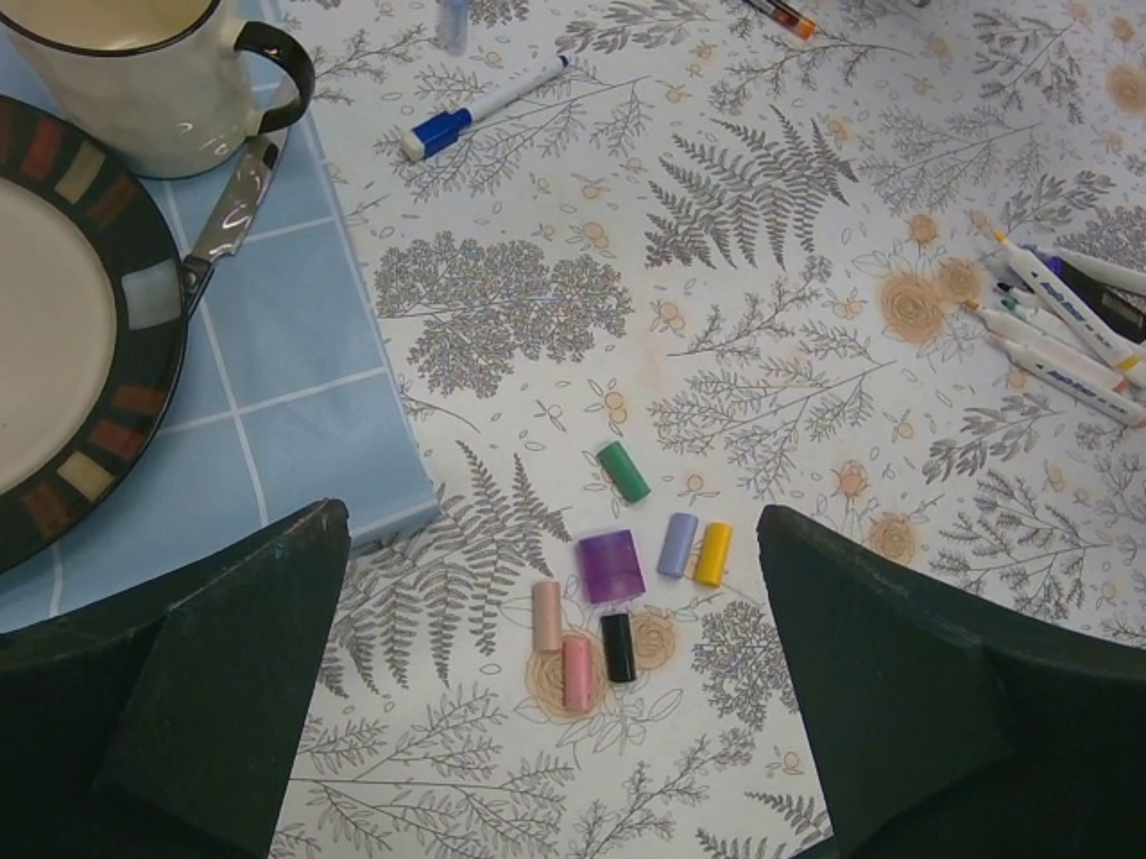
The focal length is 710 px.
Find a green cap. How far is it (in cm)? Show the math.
Position in the image: (615, 460)
Endpoints: (605, 446), (640, 498)
Apparent size = √((640 − 605)² + (498 − 446)²) = 63 px
Actual size ≈ 3.0 cm
Distance = focal length × actual size / apparent size = 710 × 3.0 / 63 = 33.8 cm
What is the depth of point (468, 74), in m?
0.388
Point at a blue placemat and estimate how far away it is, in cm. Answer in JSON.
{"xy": [289, 419], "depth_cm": 32.0}
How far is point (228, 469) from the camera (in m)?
0.309
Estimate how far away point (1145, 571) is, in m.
0.401
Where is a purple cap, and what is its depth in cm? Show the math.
Position in the image: (611, 568)
Endpoints: (602, 536), (618, 598)
Apparent size = √((618 − 602)² + (598 − 536)²) = 64 px
Actual size ≈ 2.9 cm
Distance = focal length × actual size / apparent size = 710 × 2.9 / 64 = 32.2 cm
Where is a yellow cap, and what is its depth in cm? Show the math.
Position in the image: (718, 535)
Endpoints: (706, 585), (721, 522)
Apparent size = √((721 − 706)² + (585 − 522)²) = 65 px
Actual size ≈ 3.2 cm
Distance = focal length × actual size / apparent size = 710 × 3.2 / 65 = 35.0 cm
